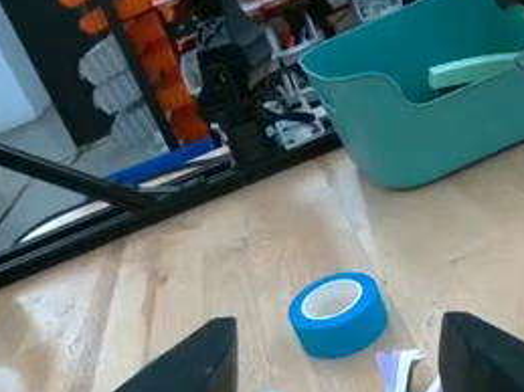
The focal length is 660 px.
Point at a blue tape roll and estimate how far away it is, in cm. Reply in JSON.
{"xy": [336, 308], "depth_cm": 45.2}
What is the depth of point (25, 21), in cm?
411.8
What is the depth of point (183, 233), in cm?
70.7
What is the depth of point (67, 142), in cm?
460.8
